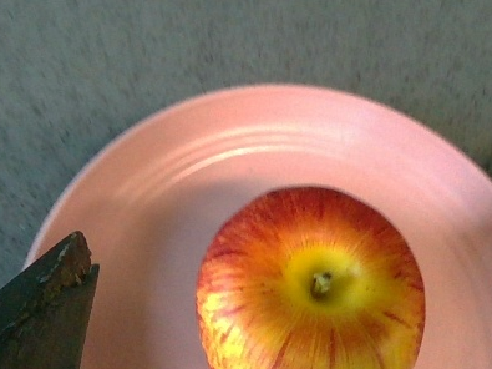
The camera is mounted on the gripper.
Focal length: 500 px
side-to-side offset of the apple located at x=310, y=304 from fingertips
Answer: Right: 0.9 cm.
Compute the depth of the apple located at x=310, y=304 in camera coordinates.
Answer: Roughly 13.4 cm.
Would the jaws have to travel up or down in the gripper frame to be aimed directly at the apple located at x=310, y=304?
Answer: Down.
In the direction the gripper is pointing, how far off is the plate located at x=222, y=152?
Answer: Roughly 11.4 cm.
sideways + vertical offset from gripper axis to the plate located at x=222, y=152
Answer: Left: 1.9 cm and down: 5.1 cm.
